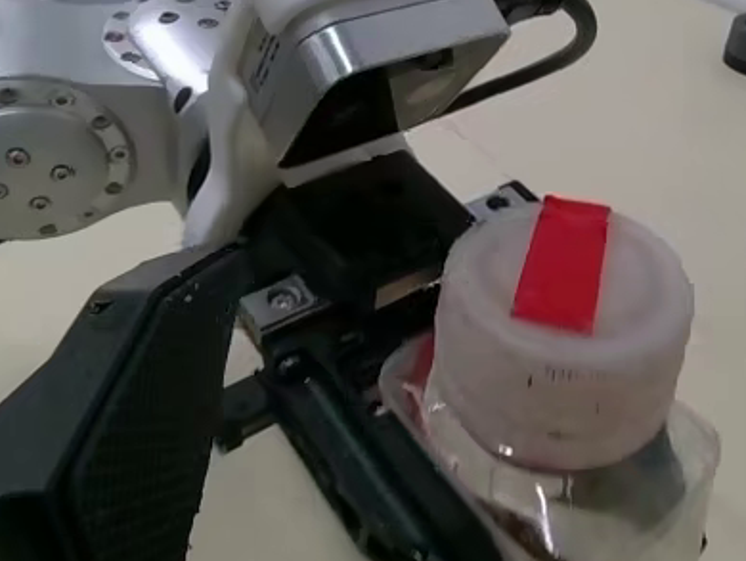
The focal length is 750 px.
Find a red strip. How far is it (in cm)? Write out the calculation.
Pixel: (559, 282)
Edge pixels: (526, 256), (601, 271)
Span in pixels = √((601 - 526)² + (271 - 256)²) = 76 px
True span ≈ 1.2 cm
Depth = focal length × true span / span in pixels = 750 × 1.2 / 76 = 11.8 cm
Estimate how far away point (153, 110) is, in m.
0.208
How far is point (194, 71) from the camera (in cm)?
20.2
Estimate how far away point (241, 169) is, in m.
0.165
